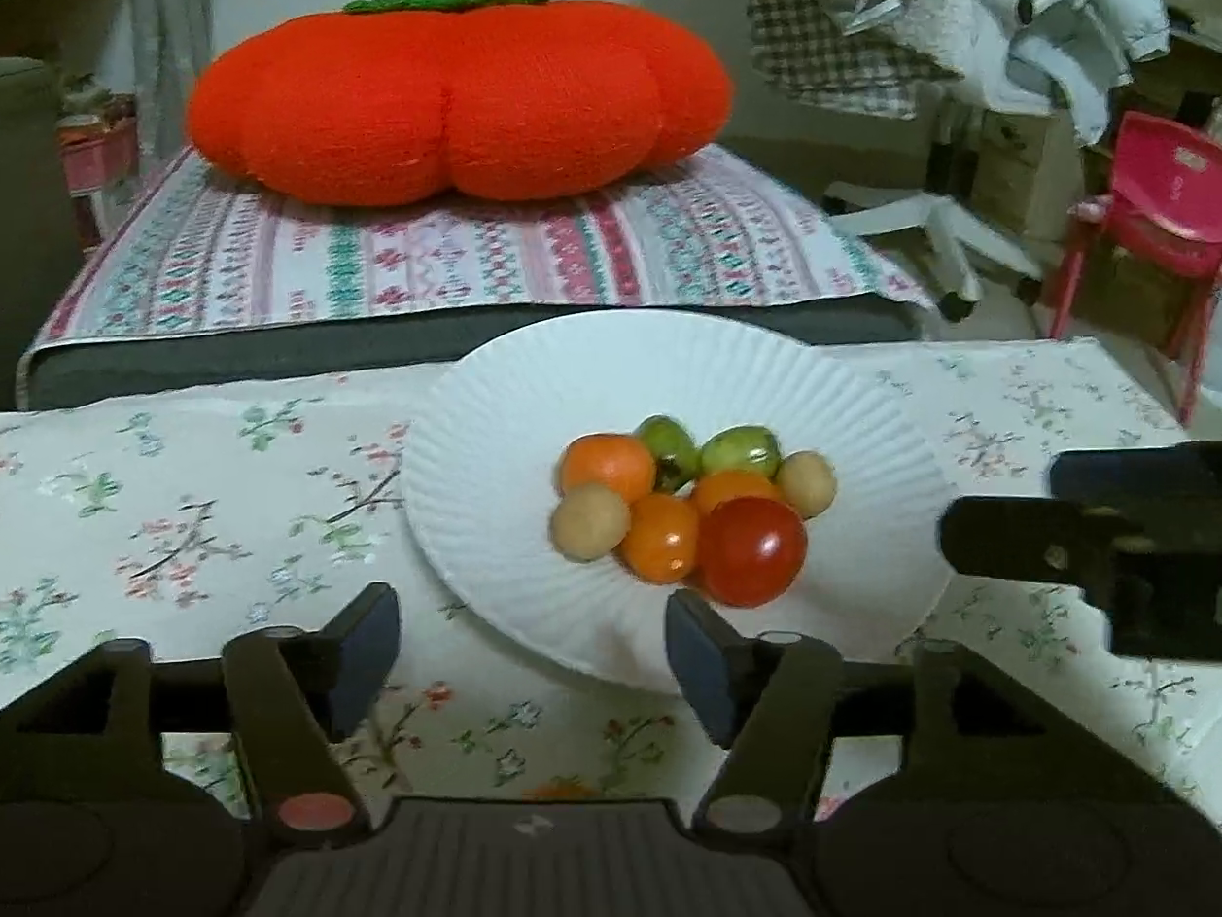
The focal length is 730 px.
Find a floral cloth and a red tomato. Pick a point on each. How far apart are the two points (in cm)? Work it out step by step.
Floral cloth: at (183, 522), depth ~ 27.8 cm
Red tomato: at (750, 540), depth ~ 23.1 cm
Offset in the image plane ~ 21.8 cm
Depth offset = 27.8 - 23.1 = 4.7 cm
Total distance = sqrt(offset in the image plane**2 + depth offset**2) = sqrt(21.8**2 + 4.7**2) = 22.3 cm
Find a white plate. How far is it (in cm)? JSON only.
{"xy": [491, 434], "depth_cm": 29.3}
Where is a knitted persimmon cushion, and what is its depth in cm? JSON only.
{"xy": [388, 105], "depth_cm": 34.3}
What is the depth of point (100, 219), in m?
1.38
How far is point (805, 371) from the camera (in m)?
0.33
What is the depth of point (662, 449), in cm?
29.1
